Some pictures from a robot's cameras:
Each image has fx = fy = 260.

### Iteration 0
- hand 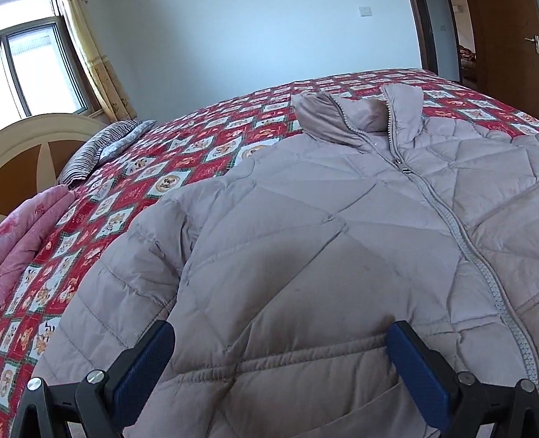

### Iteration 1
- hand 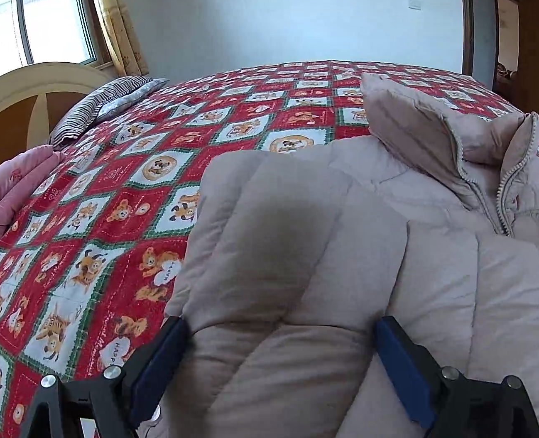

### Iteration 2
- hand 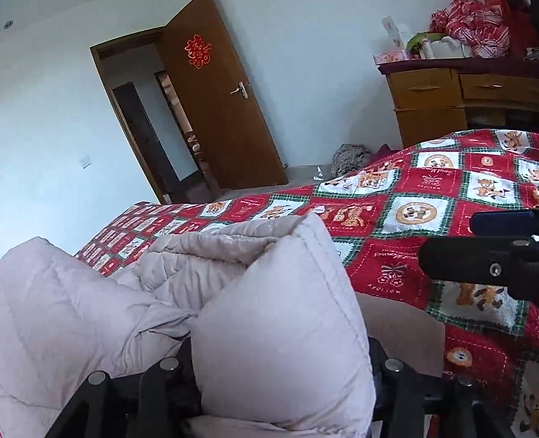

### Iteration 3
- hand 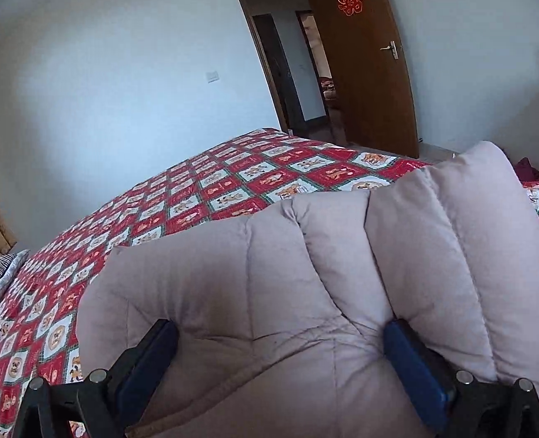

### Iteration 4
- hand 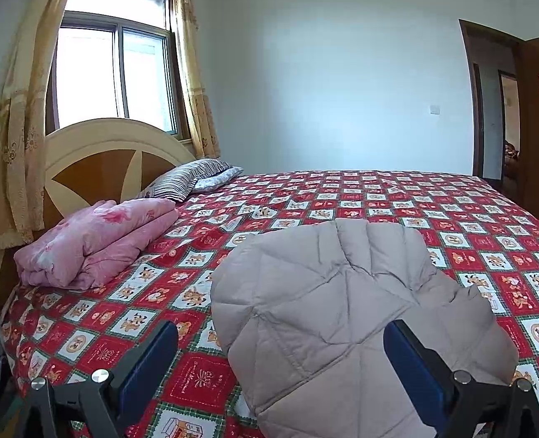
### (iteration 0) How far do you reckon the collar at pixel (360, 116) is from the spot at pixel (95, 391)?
388 millimeters

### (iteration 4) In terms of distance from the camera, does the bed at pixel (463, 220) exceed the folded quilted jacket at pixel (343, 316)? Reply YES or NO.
YES

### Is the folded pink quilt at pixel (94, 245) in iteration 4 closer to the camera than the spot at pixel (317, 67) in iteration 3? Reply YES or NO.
YES

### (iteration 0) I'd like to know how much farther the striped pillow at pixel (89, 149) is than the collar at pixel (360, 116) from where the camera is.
699 millimeters

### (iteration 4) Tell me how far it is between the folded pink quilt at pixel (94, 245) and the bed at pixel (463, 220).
1083 millimeters

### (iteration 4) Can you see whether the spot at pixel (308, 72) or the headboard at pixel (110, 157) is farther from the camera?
The spot at pixel (308, 72)

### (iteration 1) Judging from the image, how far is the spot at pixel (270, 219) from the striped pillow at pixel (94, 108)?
1193 millimeters

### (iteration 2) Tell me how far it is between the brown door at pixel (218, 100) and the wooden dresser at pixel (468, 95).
2014 millimeters

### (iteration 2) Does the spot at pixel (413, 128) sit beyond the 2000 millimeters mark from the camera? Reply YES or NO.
NO

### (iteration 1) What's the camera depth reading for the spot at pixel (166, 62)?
1780 millimeters

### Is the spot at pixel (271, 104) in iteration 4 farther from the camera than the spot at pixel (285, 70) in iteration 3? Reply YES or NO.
NO

